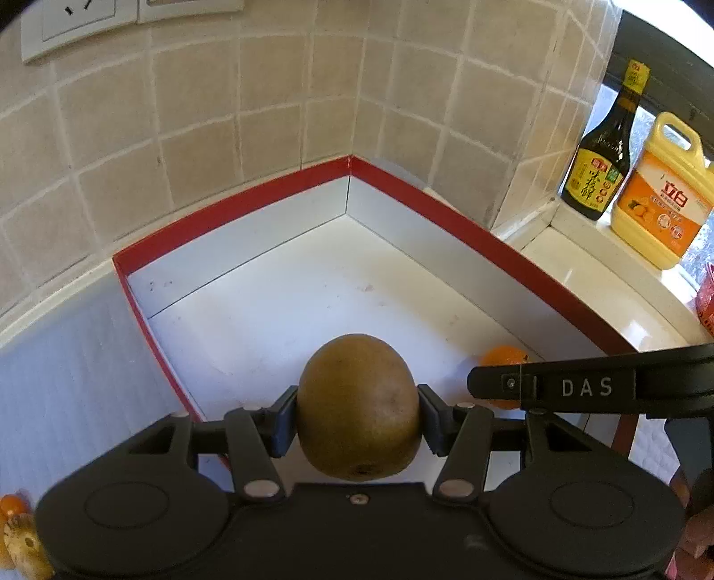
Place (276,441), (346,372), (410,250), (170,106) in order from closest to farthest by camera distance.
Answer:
(276,441)
(346,372)
(170,106)
(410,250)

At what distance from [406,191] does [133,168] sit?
0.230 meters

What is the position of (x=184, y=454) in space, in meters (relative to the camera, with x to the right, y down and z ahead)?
(-0.042, 0.035, 0.069)

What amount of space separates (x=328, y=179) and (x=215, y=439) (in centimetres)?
25.3

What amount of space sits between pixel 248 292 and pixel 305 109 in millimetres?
196

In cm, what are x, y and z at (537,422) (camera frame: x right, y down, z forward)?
(5.3, 3.3, 8.3)

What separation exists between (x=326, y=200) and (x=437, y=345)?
16.6 centimetres

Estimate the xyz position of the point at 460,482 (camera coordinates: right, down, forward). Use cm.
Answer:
(2.2, 3.6, 6.1)

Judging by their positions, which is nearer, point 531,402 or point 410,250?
point 531,402

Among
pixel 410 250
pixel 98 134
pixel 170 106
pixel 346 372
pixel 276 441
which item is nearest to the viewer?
pixel 276 441

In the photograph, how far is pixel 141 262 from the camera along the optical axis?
0.634ft

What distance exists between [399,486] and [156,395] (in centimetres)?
19.3

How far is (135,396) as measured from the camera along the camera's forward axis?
0.184m

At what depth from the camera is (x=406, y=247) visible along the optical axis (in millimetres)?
301

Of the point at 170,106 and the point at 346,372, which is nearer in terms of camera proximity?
the point at 346,372

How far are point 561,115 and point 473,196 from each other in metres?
0.139

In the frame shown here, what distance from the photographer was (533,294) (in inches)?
8.87

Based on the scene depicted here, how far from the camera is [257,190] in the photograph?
0.239 m

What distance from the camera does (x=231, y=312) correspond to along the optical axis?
0.239 m

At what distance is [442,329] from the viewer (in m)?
0.253

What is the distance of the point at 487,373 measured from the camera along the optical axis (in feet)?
0.539

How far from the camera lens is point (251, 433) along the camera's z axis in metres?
0.084

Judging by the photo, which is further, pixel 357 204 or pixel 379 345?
pixel 357 204
